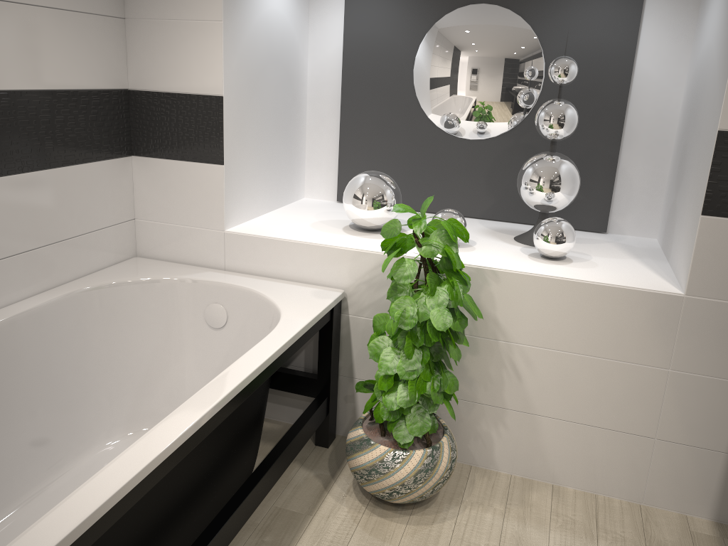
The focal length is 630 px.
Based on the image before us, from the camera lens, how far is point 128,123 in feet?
8.79

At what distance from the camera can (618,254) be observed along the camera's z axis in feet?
8.60

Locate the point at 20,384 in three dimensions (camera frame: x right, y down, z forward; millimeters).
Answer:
(-1178, 455, 2160)

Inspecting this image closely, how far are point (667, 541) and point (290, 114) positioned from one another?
241 centimetres

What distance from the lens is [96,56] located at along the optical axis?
245cm

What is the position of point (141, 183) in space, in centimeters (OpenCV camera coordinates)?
(-97, -30, 275)

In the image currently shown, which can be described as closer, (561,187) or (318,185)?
(561,187)

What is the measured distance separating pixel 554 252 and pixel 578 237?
50cm

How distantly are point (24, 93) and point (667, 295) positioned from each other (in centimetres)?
232

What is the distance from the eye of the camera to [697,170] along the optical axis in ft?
7.30

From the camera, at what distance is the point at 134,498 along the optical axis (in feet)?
4.53

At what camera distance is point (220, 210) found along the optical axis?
266 cm

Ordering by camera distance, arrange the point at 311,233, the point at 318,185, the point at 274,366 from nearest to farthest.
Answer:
the point at 274,366
the point at 311,233
the point at 318,185

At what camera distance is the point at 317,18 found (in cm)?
318

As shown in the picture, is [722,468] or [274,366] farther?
[722,468]

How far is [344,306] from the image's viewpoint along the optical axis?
8.47ft

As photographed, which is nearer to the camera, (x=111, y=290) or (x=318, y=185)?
(x=111, y=290)

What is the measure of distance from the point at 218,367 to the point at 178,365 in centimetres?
18

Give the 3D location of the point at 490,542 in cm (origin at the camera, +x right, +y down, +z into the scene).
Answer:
(43, 99, 215)

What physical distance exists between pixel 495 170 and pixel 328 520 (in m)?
1.76

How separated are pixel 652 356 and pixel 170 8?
88.8 inches

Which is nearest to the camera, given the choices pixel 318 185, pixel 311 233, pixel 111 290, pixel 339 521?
pixel 339 521

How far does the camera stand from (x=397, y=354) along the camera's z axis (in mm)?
2180
